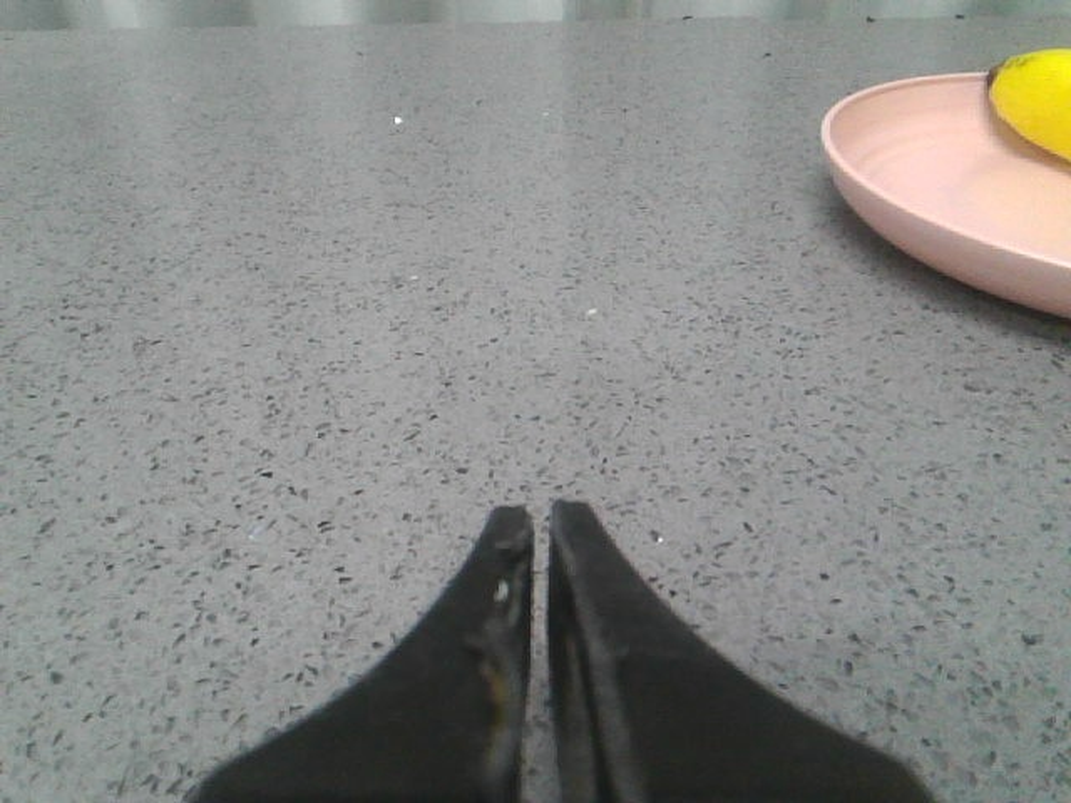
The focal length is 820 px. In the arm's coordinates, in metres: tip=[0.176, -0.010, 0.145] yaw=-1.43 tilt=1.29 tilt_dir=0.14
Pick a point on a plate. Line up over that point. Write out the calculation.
Plate: pixel (937, 186)
Spot straight below the gripper: (524, 752)
Offset right in the image ≈ 0.162 m
Offset up in the image ≈ 0.234 m
Image right, in the arm's axes = (cos(yaw), sin(yaw)) = (cos(-1.43), sin(-1.43)) = (0.140, -0.990)
Image up, in the arm's axes = (-sin(yaw), cos(yaw)) = (0.990, 0.140)
Move = offset right × image right + offset up × image up = 0.162 × (0.140, -0.990) + 0.234 × (0.990, 0.140) = (0.254, -0.128) m
New position = tip + move = (0.176, -0.010) + (0.254, -0.128) = (0.430, -0.138) m
Length of the move = √(0.254² + (-0.128)²) = 0.284 m
Lined up before the move (within 0.02 m)? 0.284 ≥ 0.02, so no
